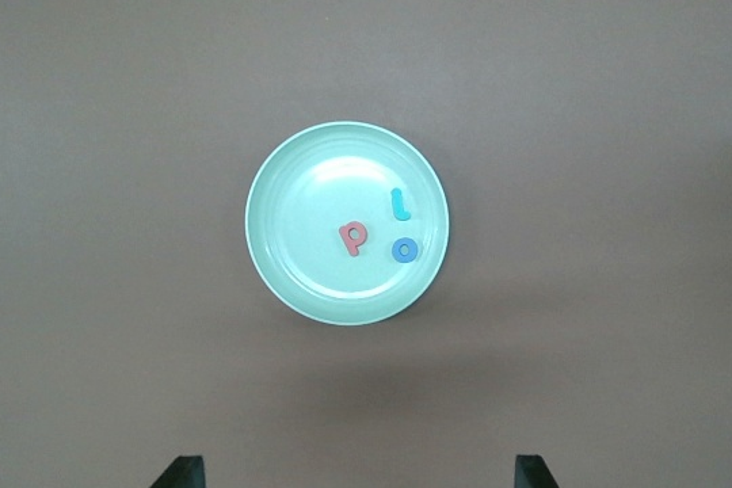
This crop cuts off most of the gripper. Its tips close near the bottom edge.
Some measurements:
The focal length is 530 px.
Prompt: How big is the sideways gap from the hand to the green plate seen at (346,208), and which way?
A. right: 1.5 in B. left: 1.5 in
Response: B. left: 1.5 in

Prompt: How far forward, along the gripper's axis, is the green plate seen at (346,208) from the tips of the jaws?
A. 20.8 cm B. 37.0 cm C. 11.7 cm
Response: B. 37.0 cm

